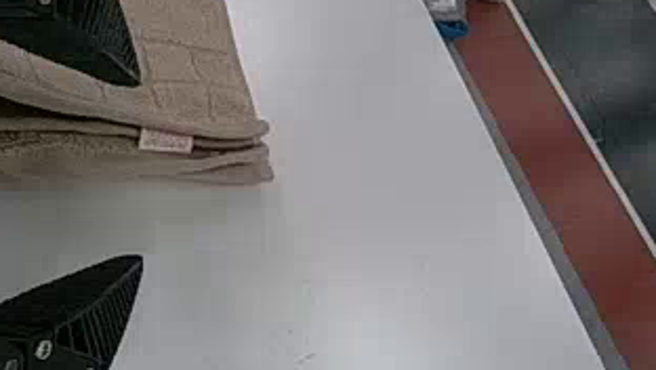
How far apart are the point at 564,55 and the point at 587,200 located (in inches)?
48.33

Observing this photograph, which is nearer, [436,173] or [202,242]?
[202,242]

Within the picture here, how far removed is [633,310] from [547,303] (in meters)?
2.263

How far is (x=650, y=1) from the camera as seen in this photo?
5571mm

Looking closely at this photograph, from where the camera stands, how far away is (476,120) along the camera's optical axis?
43.5 cm

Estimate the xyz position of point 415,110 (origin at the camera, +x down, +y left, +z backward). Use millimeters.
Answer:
(-64, -73, -388)

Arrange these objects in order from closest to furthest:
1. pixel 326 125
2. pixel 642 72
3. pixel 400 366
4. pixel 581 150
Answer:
pixel 400 366 → pixel 326 125 → pixel 581 150 → pixel 642 72

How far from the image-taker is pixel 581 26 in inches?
142.08

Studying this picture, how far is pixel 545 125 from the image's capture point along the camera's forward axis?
8.198 ft

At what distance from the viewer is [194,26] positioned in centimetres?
29.2

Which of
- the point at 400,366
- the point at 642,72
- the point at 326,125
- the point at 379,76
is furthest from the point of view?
the point at 642,72

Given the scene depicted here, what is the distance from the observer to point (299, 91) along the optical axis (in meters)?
0.321

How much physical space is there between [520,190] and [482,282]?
1.870m

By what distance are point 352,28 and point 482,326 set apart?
25.7 centimetres

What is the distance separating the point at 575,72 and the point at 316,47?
10.719ft

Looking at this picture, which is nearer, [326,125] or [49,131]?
[49,131]

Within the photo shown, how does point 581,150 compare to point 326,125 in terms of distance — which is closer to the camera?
point 326,125

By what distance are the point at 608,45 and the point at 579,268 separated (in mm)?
2590

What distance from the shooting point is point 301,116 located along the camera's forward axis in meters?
0.312

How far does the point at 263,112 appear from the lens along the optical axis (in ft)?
0.968

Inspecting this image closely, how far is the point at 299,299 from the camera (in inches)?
9.95

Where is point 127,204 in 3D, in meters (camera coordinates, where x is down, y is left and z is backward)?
(0.010, 0.100, -0.223)

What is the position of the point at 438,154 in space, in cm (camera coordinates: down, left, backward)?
(-2.5, -9.1, -38.0)
